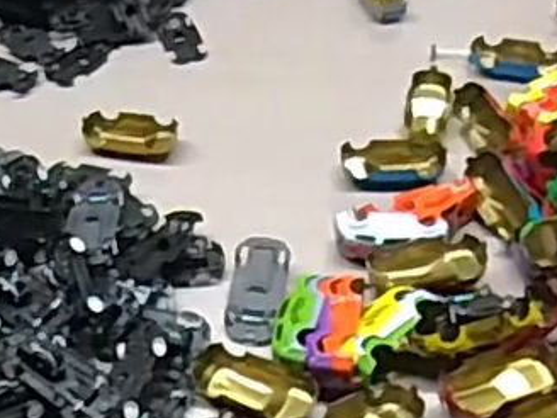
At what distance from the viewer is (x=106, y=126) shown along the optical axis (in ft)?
2.114

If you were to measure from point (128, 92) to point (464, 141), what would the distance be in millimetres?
235

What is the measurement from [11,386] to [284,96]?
1.039 ft

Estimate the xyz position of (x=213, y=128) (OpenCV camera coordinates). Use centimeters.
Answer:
(-4.5, -5.6, 66.4)

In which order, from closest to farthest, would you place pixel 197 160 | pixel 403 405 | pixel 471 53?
1. pixel 403 405
2. pixel 197 160
3. pixel 471 53

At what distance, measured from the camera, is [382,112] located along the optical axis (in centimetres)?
67.6

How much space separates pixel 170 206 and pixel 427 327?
0.569 feet

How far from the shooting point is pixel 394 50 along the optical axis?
726mm

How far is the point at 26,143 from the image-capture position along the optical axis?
63.9 centimetres

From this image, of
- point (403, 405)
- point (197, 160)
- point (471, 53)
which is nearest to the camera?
point (403, 405)

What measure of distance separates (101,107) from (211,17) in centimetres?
13.2

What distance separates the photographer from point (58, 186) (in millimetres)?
581

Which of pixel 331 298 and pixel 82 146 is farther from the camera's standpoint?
pixel 82 146

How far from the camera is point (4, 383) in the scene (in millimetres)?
464

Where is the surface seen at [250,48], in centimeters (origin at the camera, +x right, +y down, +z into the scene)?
(-2.2, -12.1, 73.1)

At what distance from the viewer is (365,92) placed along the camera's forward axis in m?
0.694

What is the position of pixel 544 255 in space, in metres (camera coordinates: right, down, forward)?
(0.151, 0.027, 0.574)

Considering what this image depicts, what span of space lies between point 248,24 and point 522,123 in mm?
231

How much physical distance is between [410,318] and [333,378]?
52 millimetres

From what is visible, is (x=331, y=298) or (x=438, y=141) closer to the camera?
(x=331, y=298)

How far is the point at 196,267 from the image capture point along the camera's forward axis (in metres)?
0.561

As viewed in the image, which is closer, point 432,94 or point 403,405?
point 403,405

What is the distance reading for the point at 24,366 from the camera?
468 millimetres
